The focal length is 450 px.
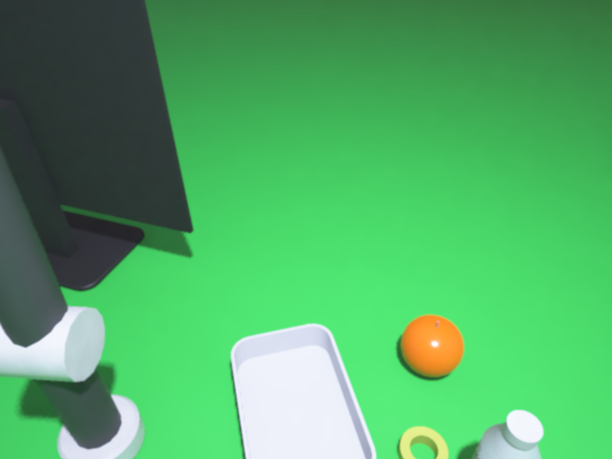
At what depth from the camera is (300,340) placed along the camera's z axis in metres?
0.628

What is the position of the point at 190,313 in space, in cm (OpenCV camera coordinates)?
(-17.7, 13.0, 69.5)

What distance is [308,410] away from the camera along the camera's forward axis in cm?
56.1

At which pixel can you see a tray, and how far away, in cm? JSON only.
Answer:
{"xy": [300, 422], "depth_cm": 54.9}

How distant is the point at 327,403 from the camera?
0.569m

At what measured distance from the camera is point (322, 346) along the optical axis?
0.635 meters

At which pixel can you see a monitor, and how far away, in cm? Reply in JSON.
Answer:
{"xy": [72, 109], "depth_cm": 61.3}

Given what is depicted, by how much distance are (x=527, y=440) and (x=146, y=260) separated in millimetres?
638

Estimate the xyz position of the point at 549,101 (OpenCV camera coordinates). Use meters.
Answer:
(0.721, -0.379, 1.334)

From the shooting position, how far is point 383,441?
0.532 meters

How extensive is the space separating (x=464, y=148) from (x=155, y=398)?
893 millimetres

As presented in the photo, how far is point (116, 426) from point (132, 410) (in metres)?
0.027

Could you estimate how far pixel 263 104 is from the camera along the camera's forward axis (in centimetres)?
133.3

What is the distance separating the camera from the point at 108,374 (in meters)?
0.610

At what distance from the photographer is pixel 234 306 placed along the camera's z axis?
706 mm

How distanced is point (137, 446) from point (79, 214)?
523 mm
